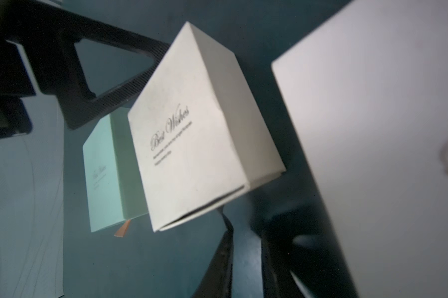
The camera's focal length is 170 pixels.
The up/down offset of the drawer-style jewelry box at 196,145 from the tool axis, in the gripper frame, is 5.3 centimetres up.
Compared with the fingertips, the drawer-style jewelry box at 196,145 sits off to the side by 2.6 centimetres to the left.
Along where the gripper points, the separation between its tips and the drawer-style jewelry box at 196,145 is 1.1 centimetres.
